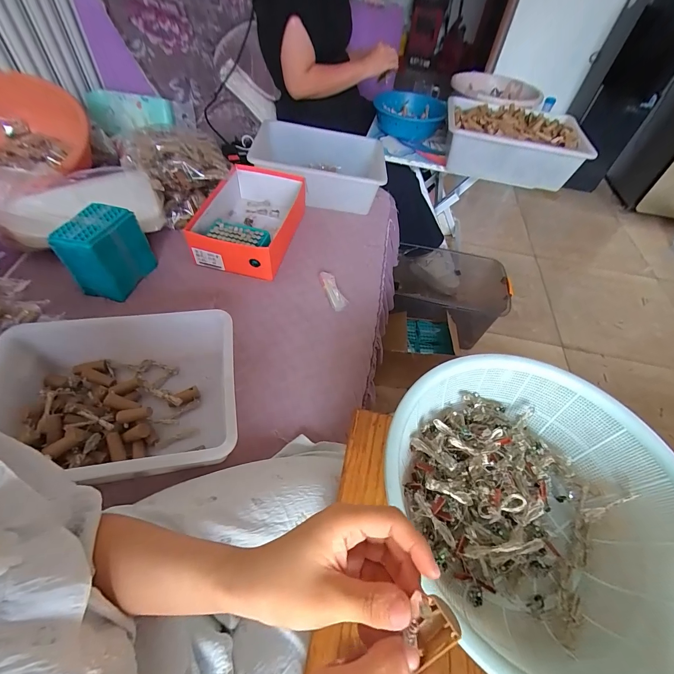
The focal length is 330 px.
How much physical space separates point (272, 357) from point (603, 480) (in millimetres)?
530

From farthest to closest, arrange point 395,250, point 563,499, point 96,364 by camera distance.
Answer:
point 395,250 → point 96,364 → point 563,499

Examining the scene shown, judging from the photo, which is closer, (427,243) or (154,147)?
(154,147)

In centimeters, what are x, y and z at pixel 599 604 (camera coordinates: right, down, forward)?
(28.2, 28.8, 35.7)

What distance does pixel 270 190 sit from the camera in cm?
88.9

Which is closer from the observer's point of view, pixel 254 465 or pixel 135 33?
pixel 254 465

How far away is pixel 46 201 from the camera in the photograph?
72.3cm

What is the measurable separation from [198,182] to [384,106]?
866 mm

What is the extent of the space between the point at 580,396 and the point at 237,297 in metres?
0.619

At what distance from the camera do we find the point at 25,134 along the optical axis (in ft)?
2.717

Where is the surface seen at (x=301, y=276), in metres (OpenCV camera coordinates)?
(-0.081, -0.138, 0.761)

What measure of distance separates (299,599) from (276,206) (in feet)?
2.977

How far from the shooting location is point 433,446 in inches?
16.49

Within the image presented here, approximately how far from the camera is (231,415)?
463 millimetres

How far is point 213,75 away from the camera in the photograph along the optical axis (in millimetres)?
1006

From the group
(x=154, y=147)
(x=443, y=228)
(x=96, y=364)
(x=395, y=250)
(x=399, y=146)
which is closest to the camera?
(x=96, y=364)

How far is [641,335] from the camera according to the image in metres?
1.408

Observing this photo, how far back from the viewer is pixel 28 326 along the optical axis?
1.658 feet

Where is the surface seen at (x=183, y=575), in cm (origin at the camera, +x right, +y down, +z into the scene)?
(-10.4, 16.1, 22.5)

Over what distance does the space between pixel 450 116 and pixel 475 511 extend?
1.191 m

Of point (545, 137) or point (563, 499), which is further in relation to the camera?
point (545, 137)

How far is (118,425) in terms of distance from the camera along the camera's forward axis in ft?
1.631

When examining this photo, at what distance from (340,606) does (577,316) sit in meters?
1.684
